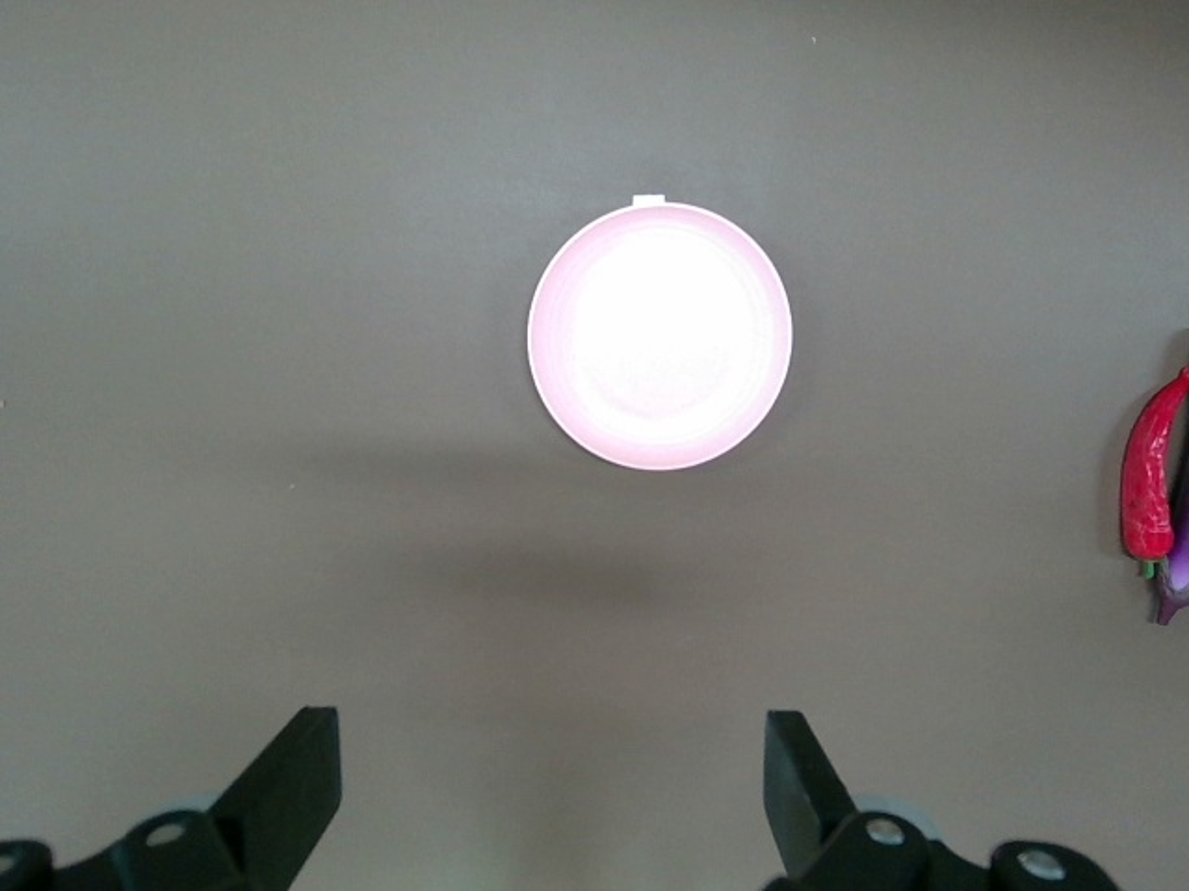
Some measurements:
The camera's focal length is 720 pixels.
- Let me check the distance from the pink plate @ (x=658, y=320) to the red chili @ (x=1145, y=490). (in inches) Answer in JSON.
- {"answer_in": 16.8}
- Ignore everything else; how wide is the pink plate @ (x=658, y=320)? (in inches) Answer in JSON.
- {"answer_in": 7.7}
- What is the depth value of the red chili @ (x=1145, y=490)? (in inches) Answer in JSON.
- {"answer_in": 23.1}
